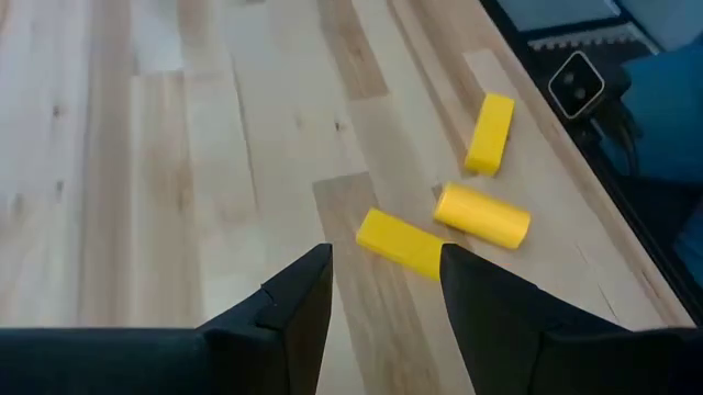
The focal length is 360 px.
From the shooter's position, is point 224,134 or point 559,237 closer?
point 559,237

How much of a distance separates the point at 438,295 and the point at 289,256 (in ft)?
0.347

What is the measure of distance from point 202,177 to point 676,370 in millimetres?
281

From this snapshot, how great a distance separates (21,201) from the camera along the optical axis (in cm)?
25.4

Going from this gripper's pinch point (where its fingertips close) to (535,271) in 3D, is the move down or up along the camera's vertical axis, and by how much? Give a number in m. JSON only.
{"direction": "down", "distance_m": 0.032}

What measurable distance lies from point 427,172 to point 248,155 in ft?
0.471

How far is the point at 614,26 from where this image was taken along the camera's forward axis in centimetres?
160.1

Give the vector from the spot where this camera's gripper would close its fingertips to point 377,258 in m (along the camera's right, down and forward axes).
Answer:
(0.006, 0.021, 0.142)

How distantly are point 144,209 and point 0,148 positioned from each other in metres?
0.130

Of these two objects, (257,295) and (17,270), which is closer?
(257,295)

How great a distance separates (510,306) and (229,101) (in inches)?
11.68

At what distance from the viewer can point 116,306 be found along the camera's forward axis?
0.226 metres

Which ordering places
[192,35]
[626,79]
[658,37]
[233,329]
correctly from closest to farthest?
[233,329] < [626,79] < [192,35] < [658,37]

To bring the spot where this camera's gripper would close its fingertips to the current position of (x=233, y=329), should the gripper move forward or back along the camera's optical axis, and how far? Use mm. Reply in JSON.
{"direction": "back", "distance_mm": 52}

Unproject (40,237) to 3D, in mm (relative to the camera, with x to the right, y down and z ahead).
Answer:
(-217, 25, 243)

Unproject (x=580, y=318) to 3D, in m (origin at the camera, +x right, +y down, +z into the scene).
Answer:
(0.040, 0.021, 0.062)

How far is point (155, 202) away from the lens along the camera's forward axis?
260mm

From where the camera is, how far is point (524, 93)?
13.06 inches

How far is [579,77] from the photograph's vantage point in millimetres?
289

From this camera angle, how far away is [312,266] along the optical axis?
0.287 ft

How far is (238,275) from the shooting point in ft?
0.786

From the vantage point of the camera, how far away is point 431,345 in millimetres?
226

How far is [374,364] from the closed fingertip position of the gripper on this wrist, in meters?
0.138

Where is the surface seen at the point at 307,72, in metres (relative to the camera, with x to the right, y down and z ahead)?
(-0.044, -0.118, 0.327)

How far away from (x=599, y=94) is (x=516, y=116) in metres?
0.063

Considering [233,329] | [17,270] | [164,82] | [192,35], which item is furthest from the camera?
[192,35]

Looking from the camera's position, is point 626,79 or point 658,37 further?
point 658,37
